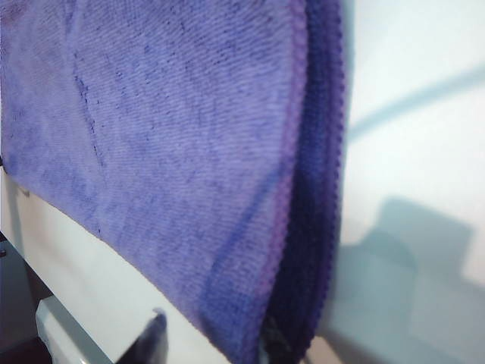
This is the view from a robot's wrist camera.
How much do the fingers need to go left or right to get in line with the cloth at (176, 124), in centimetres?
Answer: Left 2.1 centimetres.
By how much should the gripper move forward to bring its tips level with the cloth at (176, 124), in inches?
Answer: ~2.7 inches.
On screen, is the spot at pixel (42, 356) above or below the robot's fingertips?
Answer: Below.
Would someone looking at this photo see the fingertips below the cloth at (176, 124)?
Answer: Yes.
